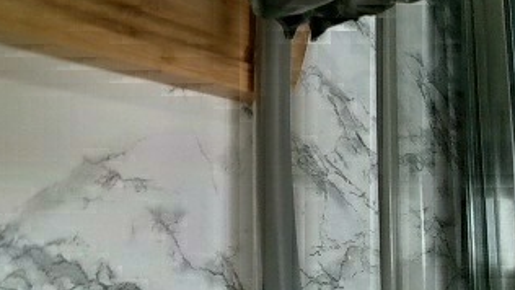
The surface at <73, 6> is 1.8 centimeters above the work surface.
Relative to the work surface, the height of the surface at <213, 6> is 1.9 centimeters.
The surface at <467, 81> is 2.9 centimeters above the work surface.
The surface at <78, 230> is 0.0 centimeters above the work surface.
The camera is 20.6 centimeters above the work surface.
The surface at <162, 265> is 0.0 centimeters above the work surface.
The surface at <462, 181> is 2.1 centimeters above the work surface.
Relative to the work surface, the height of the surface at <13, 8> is 1.7 centimeters.
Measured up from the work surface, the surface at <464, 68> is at 2.7 centimeters.
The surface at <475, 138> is 3.2 centimeters above the work surface.
